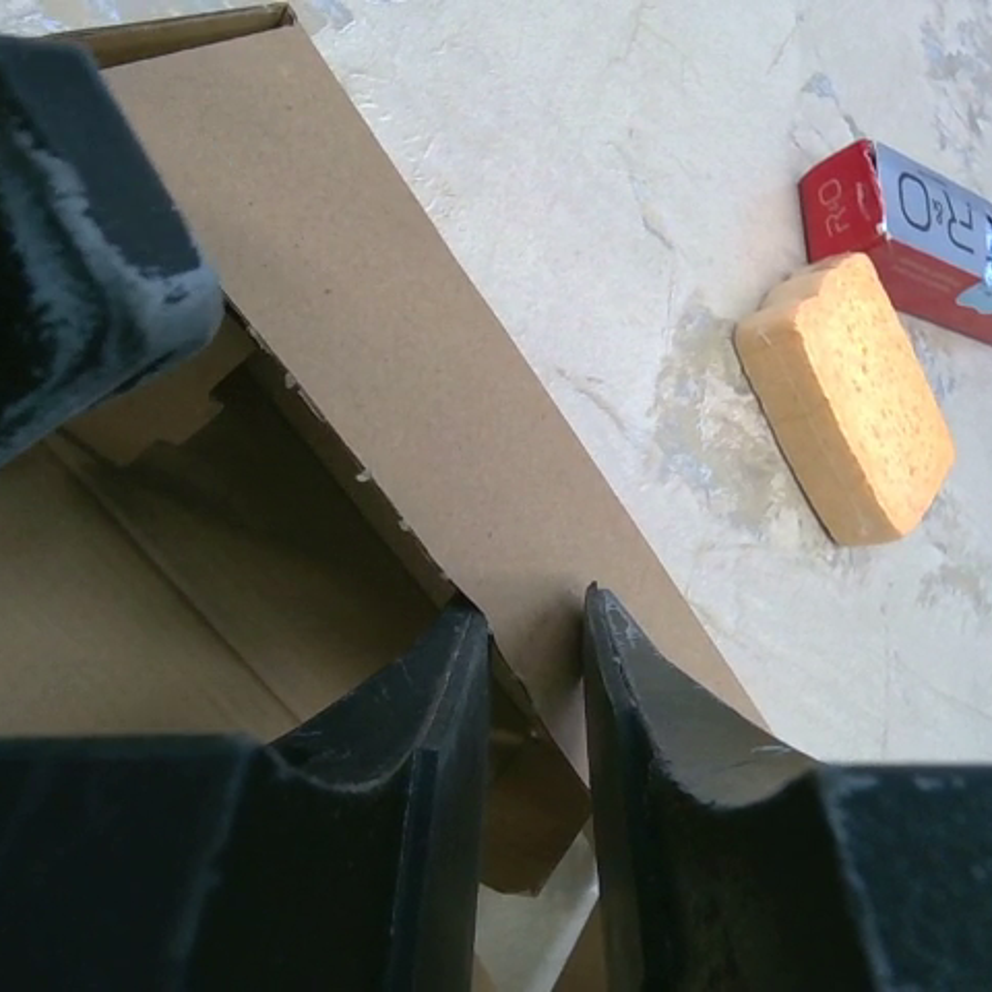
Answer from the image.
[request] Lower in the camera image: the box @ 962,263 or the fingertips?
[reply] the fingertips
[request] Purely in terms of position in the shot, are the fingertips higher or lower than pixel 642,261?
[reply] lower
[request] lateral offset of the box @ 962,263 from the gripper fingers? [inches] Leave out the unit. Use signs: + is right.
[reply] +7.7
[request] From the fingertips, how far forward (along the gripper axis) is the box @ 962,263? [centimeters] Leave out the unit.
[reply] 24.5
